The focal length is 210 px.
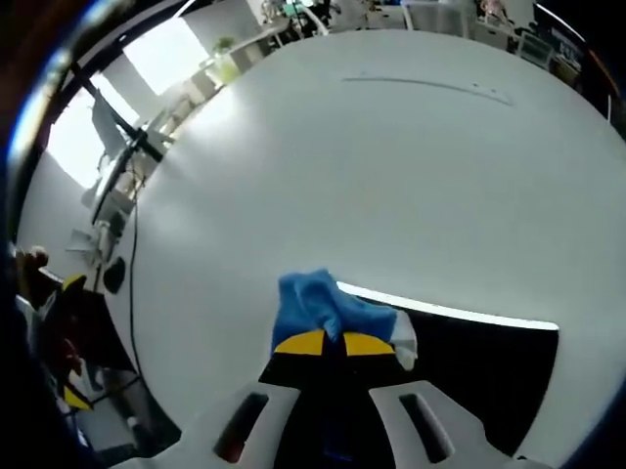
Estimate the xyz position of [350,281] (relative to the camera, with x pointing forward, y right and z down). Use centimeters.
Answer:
(15.0, 2.1, 3.2)

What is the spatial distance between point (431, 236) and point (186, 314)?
0.840ft

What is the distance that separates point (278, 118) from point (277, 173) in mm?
128

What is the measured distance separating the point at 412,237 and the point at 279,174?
15.5cm

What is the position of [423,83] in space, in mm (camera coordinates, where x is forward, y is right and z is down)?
(231, 162, -251)

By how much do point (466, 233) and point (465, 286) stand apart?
0.044 m

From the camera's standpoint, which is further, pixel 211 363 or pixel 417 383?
pixel 211 363

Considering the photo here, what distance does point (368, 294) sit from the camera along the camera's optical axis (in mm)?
140

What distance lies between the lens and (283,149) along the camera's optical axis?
23.7 centimetres

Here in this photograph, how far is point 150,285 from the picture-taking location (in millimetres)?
225

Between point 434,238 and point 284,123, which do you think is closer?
point 434,238

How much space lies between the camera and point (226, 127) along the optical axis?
1.077 feet

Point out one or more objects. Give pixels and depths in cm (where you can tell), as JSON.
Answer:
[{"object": "blue cloth", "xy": [316, 308], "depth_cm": 11.5}, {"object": "mirror", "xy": [474, 366]}]

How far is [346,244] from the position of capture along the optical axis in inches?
6.45

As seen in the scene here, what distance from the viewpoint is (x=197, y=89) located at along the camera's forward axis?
9.321 ft

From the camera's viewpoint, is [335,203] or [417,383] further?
[335,203]

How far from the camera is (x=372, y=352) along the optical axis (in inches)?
3.23

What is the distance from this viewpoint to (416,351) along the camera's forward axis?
11.0cm
